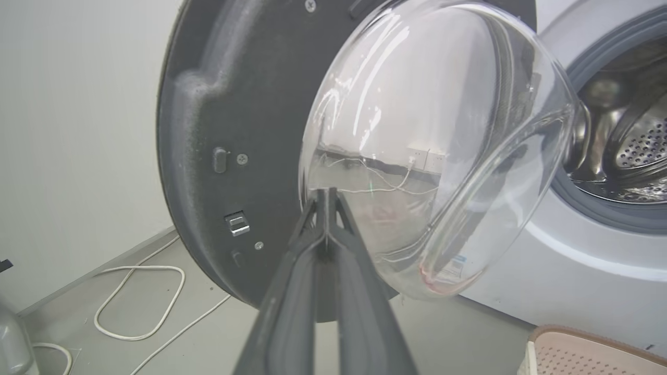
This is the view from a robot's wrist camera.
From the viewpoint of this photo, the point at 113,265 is 35 in away.
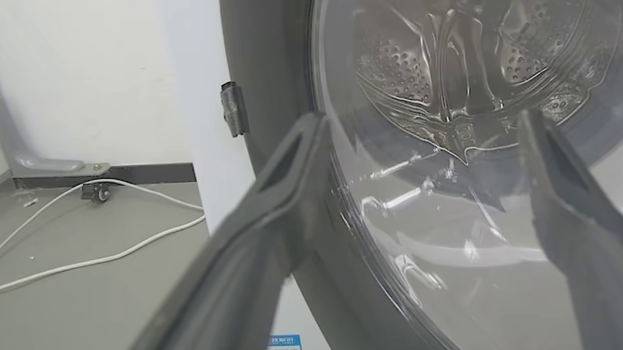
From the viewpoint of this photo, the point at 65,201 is 51 in away.
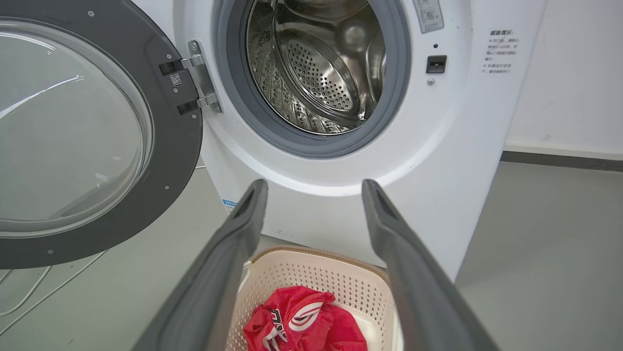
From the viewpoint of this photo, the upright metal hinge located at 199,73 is 18 in away.
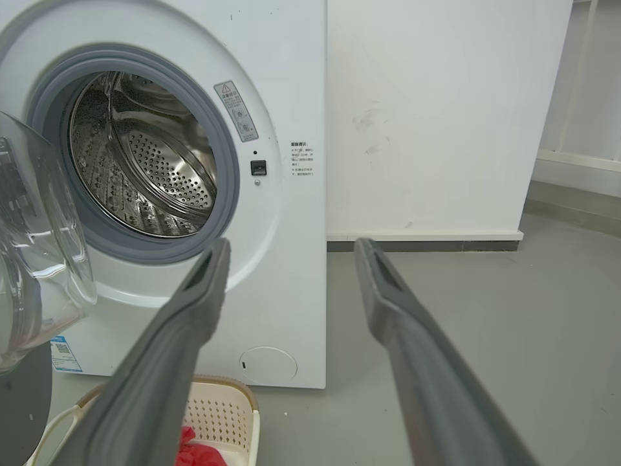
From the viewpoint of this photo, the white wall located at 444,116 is 38 in away.
